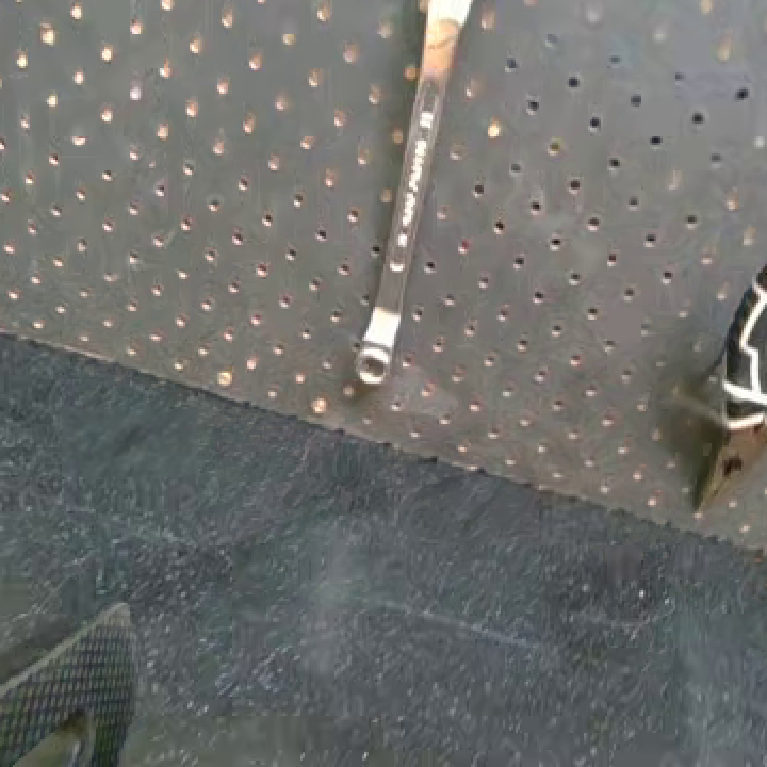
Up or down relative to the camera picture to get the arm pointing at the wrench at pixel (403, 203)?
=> Up.
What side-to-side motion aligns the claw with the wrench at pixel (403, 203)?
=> 37 mm left.
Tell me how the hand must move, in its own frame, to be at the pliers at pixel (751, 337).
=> 104 mm right, then 30 mm down, then 188 mm forward.
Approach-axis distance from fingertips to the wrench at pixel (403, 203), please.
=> 220 mm.
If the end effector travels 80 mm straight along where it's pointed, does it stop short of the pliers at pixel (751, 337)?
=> Yes.
